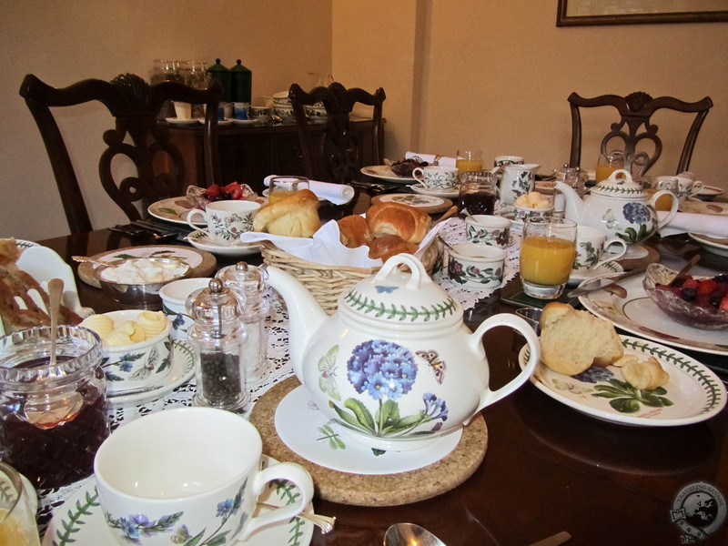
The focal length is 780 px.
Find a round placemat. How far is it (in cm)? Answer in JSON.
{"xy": [374, 484], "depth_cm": 68.8}
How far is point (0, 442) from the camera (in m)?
0.70
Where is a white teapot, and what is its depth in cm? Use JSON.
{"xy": [393, 355], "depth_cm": 70.4}
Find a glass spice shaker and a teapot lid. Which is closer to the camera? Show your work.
Glass spice shaker: at (217, 348), depth ~ 81.0 cm
Teapot lid: at (400, 298), depth ~ 72.2 cm
Comparison: 72.2 < 81.0
Closer: teapot lid
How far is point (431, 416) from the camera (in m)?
0.70
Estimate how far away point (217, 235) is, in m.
1.27
